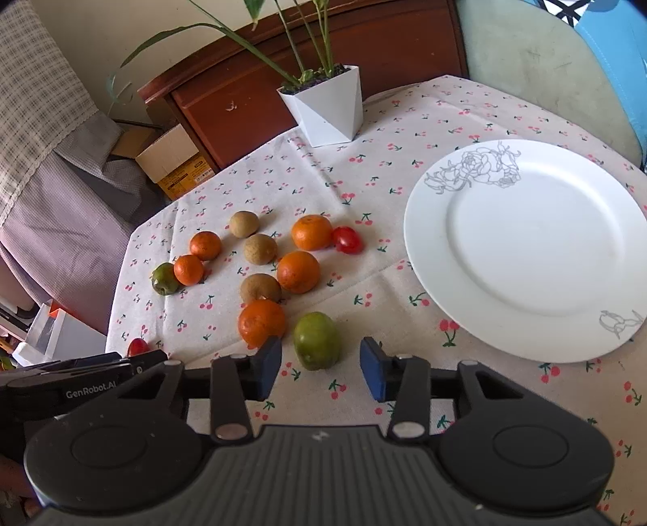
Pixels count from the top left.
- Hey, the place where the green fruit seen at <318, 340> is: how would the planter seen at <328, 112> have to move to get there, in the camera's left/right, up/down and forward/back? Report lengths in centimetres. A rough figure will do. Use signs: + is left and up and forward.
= [1, -22, -14]
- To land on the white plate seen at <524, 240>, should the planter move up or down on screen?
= down
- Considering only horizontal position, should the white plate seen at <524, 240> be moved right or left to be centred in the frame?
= left
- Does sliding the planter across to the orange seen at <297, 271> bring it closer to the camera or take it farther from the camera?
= closer
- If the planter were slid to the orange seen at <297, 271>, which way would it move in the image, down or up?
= down
